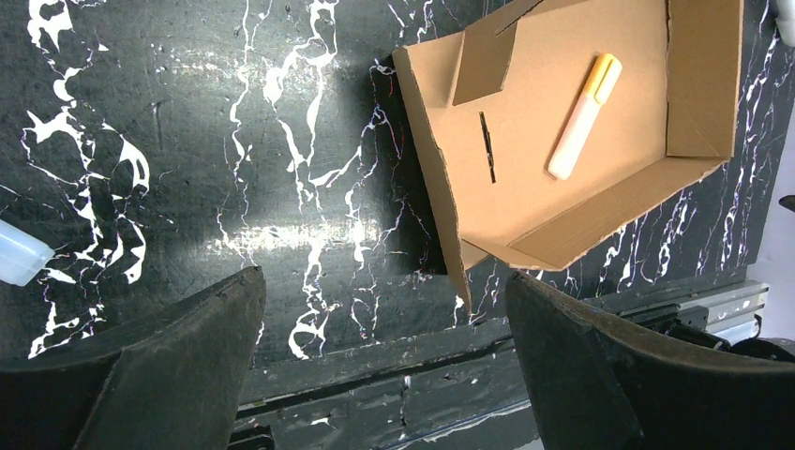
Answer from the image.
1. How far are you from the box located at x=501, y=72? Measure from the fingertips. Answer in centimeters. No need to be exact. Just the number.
16
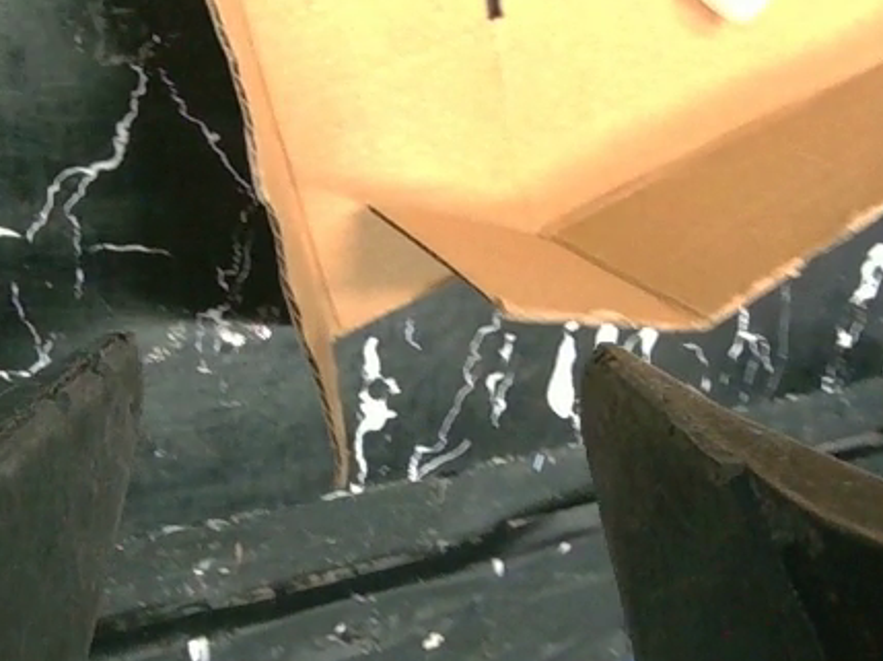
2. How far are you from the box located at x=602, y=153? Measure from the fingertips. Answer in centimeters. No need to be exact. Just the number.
12
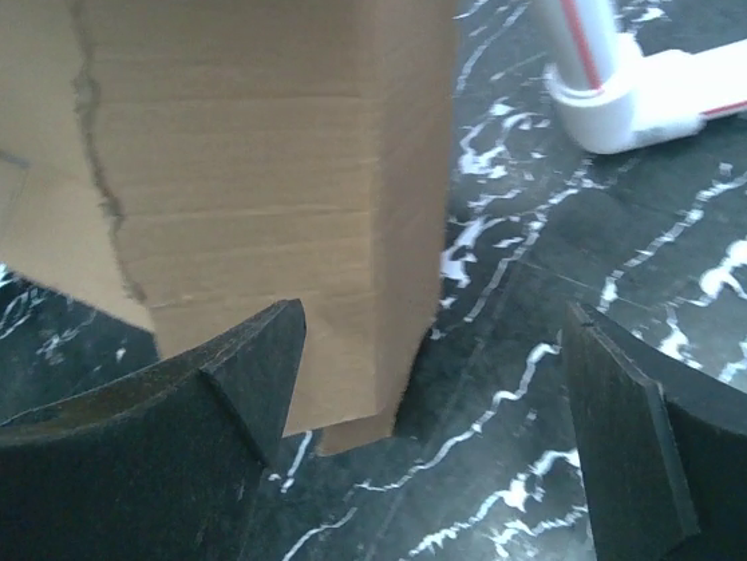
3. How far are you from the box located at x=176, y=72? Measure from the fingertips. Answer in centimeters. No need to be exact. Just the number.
8
